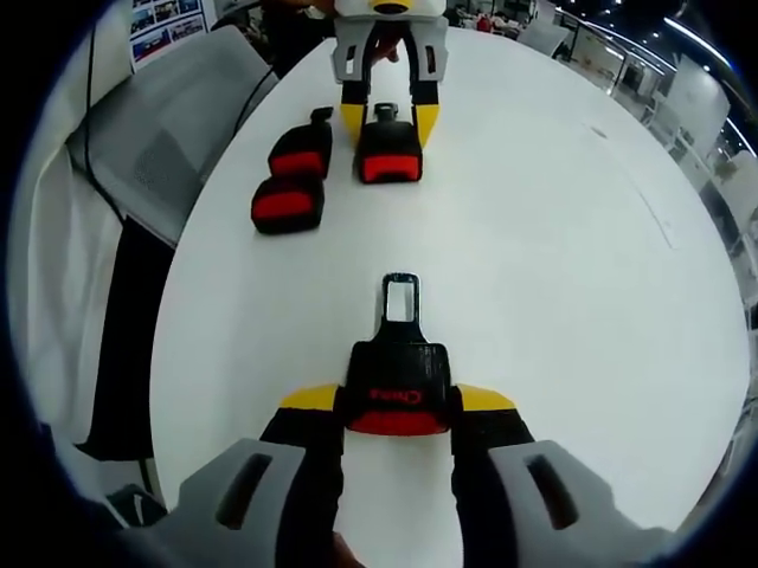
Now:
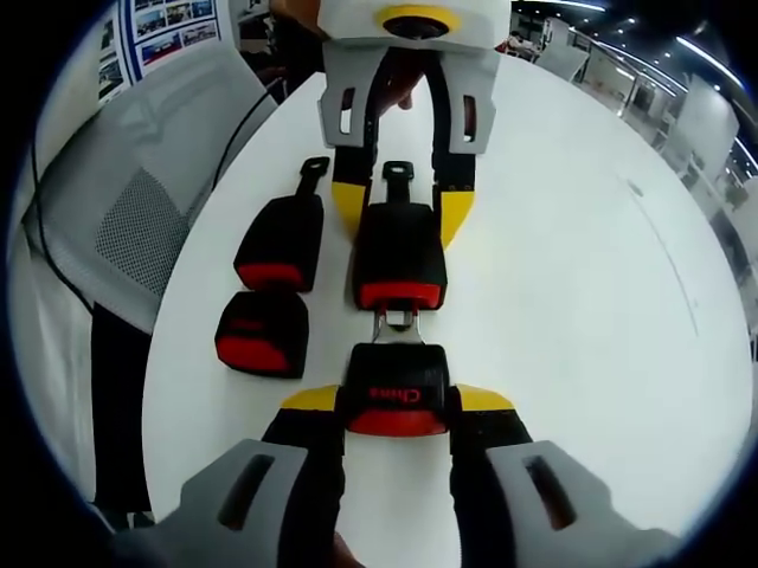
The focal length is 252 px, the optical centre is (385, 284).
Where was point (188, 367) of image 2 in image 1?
[217, 249]
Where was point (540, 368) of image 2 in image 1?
[509, 226]
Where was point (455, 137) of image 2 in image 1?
[422, 71]
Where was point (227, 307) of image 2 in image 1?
[264, 182]
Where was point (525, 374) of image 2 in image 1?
[496, 227]
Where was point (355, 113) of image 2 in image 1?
[356, 60]
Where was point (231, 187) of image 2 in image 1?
[250, 134]
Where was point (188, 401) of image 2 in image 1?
[214, 274]
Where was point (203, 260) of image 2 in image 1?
[231, 180]
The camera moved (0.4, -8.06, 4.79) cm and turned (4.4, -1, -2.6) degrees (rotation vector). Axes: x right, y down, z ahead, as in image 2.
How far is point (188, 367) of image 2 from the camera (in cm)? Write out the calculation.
In image 1: (217, 249)
Lens distortion: too large to triangulate
Depth ≈ 13.0 cm
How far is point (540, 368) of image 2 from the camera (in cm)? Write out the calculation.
In image 1: (509, 226)
Lens distortion: too large to triangulate
Depth ≈ 13.1 cm
